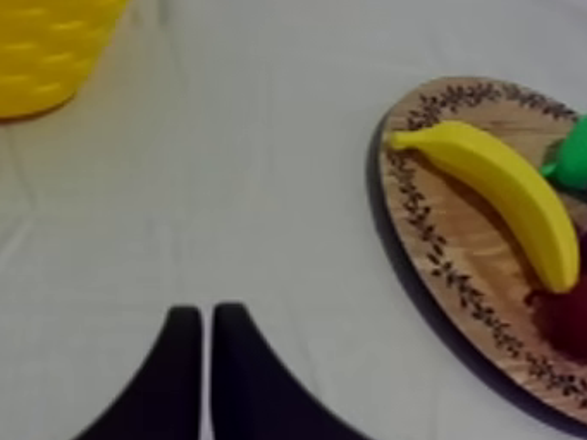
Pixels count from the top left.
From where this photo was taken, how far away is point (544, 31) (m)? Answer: 0.73 m
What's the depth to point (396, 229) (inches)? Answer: 16 in
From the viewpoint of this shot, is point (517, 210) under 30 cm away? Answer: no
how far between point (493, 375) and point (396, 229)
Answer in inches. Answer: 4 in
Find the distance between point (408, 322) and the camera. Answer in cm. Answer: 37 cm
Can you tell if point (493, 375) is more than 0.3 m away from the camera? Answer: yes
